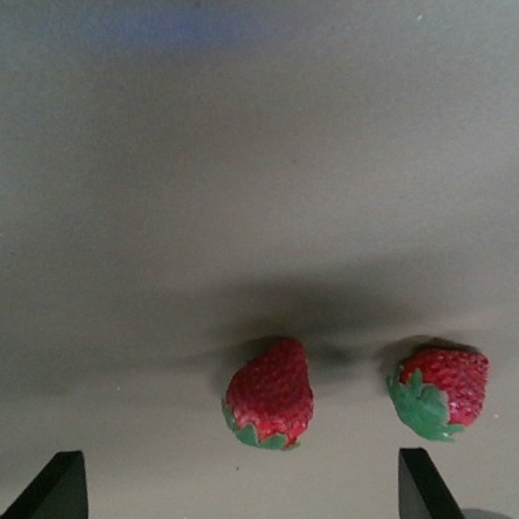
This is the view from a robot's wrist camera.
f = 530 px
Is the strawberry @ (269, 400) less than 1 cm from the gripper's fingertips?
No
